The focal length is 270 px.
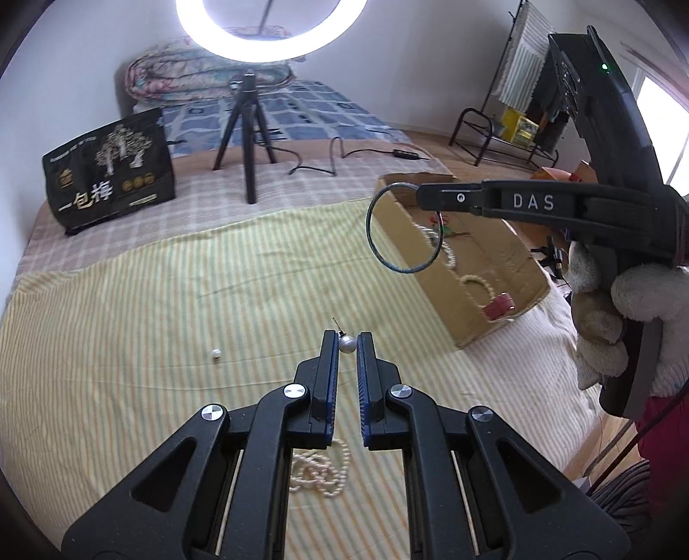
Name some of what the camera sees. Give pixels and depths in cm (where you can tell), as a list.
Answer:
- metal rack [495,134]
- cardboard box [435,310]: 30.5 cm
- grey pearl stud earring [347,343]: 12.0 cm
- black tripod [248,142]: 34.8 cm
- loose pearl [216,354]: 21.9 cm
- yellow striped cloth [172,302]: 24.3 cm

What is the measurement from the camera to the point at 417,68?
4.677 feet

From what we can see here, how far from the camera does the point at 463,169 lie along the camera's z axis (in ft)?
5.026

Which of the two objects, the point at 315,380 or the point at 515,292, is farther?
the point at 515,292

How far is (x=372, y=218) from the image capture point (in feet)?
1.305

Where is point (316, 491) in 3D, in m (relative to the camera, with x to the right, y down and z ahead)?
(-0.024, 0.179, 0.161)

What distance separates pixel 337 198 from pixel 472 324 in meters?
0.283

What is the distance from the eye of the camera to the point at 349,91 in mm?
1455

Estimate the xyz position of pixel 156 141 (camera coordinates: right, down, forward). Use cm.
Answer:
(-28.0, -19.4, 28.5)

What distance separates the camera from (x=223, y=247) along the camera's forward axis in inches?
12.02

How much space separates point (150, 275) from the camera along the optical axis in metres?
0.254

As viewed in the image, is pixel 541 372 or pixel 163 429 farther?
pixel 541 372

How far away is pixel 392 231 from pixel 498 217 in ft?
0.838

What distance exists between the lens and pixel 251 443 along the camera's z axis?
5.6 cm

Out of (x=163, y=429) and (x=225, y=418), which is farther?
(x=163, y=429)

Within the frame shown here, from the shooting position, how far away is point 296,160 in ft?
1.592

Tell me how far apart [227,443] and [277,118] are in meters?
0.849

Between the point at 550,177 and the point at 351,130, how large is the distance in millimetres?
1369
